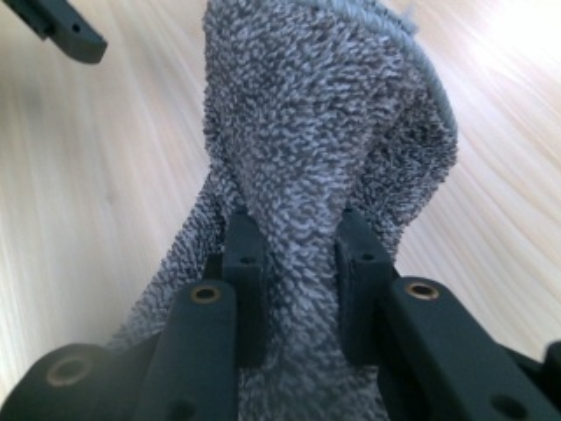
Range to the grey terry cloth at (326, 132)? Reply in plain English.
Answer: Roughly 2.9 inches.
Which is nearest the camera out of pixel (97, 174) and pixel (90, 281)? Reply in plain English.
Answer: Pixel (90, 281) is in front.
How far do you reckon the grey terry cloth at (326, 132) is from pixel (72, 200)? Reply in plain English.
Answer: Estimated: 7.7 inches.
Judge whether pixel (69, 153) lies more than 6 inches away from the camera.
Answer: yep
